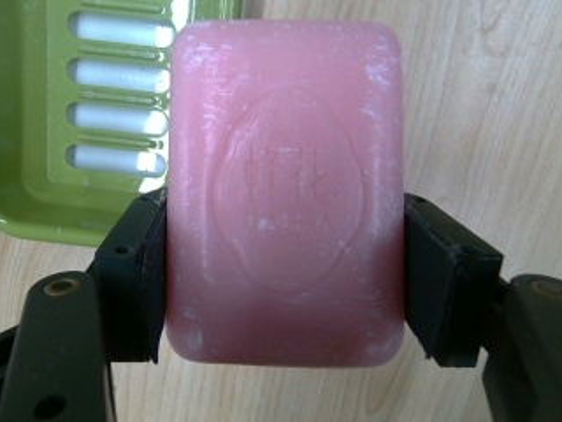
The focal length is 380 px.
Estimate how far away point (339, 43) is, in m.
0.071
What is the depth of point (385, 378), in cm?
19.4
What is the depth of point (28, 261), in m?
0.180
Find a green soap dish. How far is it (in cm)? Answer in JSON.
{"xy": [67, 57], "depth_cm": 14.9}
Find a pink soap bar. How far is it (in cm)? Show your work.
Location: (287, 215)
Edge pixels: (169, 194), (403, 194)
Apparent span = 403 − 169 = 234 px
Real span ≈ 4.5 cm
Depth = focal length × real span ÷ apparent span = 380 × 4.5 ÷ 234 = 7.3 cm
